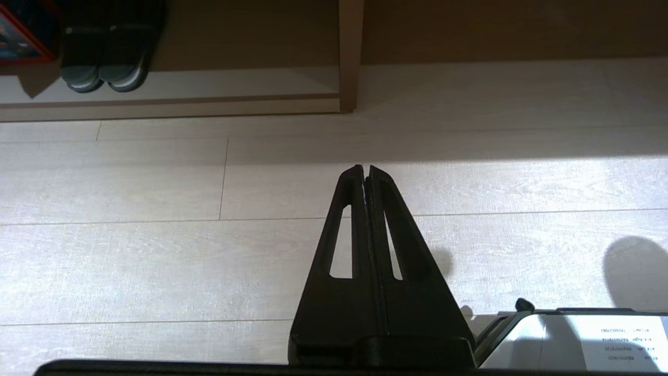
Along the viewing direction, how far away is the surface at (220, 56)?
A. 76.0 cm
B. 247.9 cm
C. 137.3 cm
A. 76.0 cm

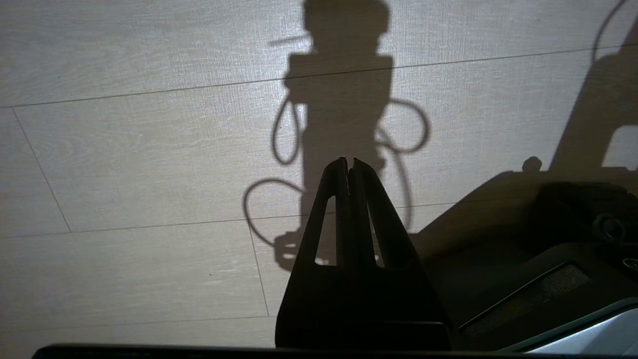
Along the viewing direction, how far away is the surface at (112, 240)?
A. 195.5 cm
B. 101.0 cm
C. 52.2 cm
C. 52.2 cm

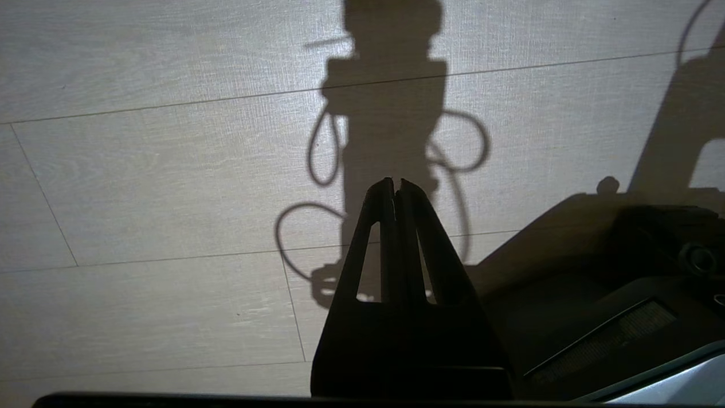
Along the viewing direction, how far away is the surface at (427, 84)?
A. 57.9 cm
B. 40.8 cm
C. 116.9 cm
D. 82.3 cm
B. 40.8 cm

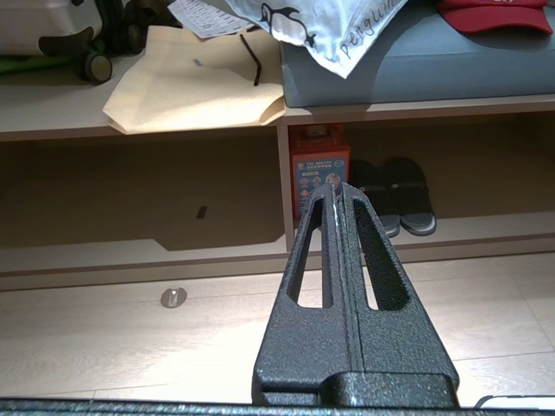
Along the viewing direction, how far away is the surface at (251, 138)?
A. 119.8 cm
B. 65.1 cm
A. 119.8 cm

